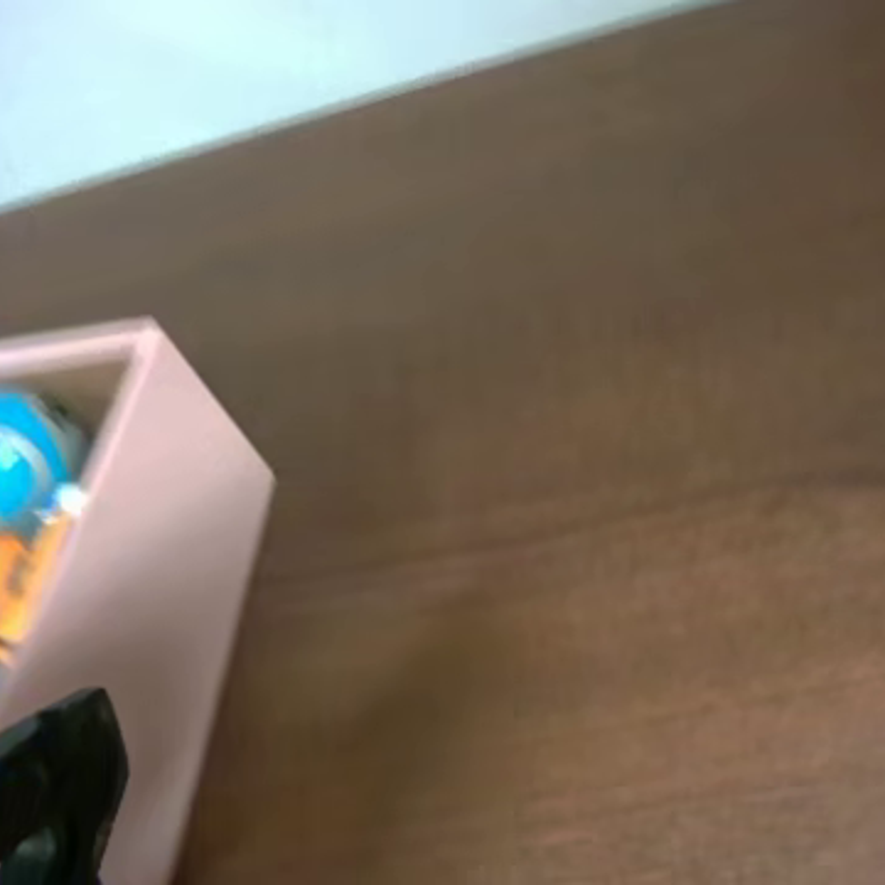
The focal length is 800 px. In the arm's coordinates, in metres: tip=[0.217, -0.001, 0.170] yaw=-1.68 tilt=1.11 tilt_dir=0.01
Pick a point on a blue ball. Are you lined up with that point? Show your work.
Blue ball: at (3, 446)
Where the gripper would land if it went straight down: below the image
Error right in the image: about -0.219 m
Error up in the image: about 0.151 m
Image right, in the arm's axes = (cos(yaw), sin(yaw)) = (cos(-1.68), sin(-1.68)) = (-0.109, -0.994)
Image up, in the arm's axes = (-sin(yaw), cos(yaw)) = (0.994, -0.109)
Move = error right * image right + error up * image up = -0.219 * (-0.109, -0.994) + 0.151 * (0.994, -0.109) = (0.174, 0.201) m
Target = tip + move = (0.217, -0.001) + (0.174, 0.201) = (0.391, 0.200) m
Distance to move = sqrt(0.174^2 + 0.201^2) = 0.266 m
Lined up (within 0.02 m)? 0.266 >= 0.02, so no
